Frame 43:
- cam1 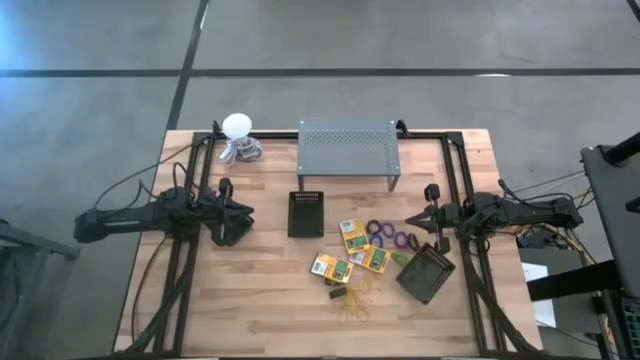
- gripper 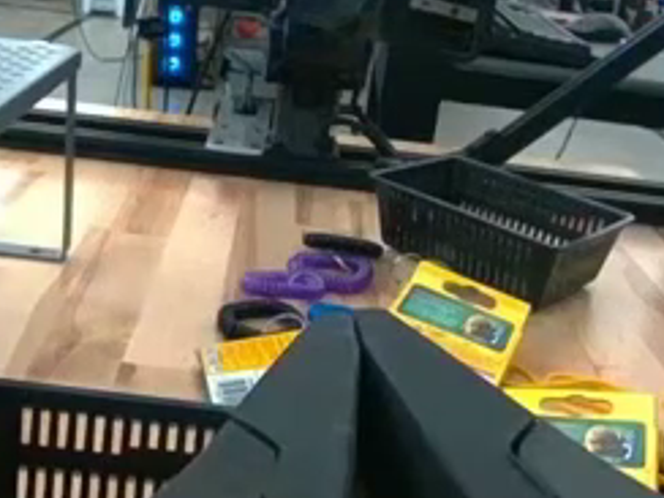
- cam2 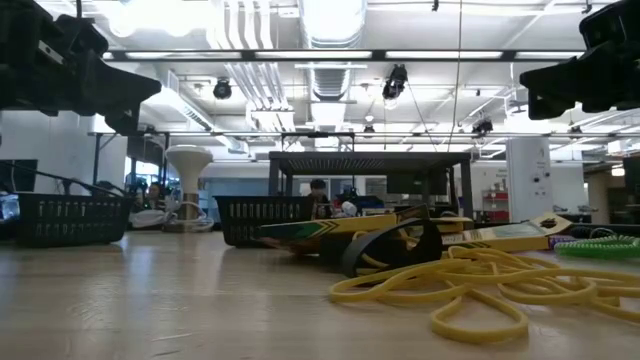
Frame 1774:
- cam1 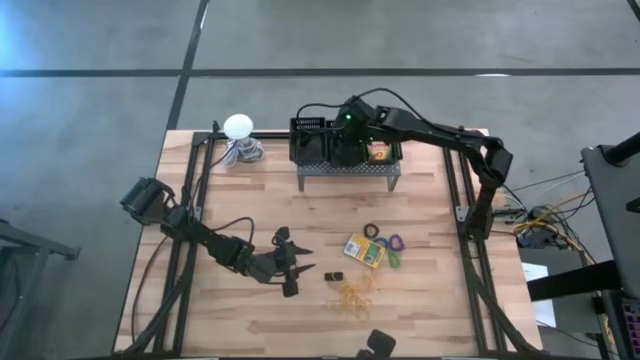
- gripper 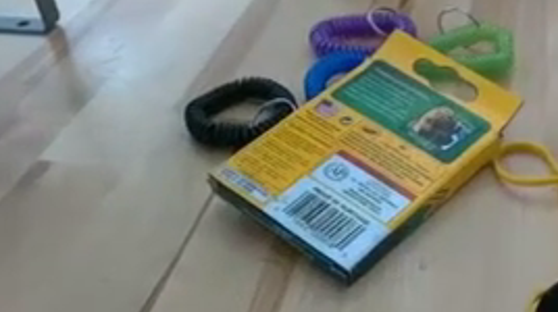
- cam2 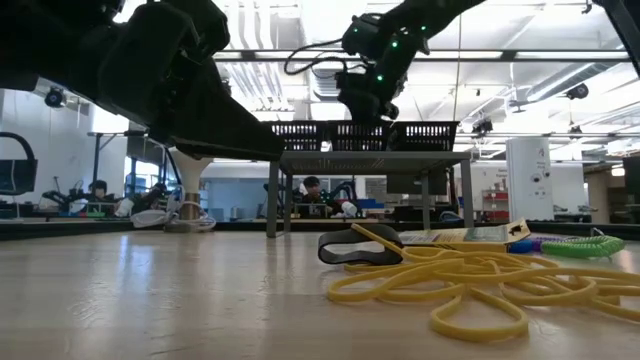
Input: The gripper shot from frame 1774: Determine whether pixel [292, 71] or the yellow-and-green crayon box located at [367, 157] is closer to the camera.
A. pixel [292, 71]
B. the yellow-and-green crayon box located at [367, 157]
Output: B.
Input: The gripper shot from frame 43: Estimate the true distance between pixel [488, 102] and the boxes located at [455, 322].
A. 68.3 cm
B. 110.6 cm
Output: A.
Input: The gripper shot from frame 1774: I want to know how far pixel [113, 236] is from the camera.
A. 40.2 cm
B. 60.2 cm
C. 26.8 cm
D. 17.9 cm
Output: C.
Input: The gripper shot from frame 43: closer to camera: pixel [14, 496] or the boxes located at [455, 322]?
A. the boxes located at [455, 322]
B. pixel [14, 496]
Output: B.
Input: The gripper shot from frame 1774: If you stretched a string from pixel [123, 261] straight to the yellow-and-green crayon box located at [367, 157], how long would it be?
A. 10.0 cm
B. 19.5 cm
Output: A.
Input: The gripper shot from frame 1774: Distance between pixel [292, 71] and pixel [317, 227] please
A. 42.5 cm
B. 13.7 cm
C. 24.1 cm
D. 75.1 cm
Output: B.
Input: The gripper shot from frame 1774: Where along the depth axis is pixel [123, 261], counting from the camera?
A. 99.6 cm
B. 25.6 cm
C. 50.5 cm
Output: B.
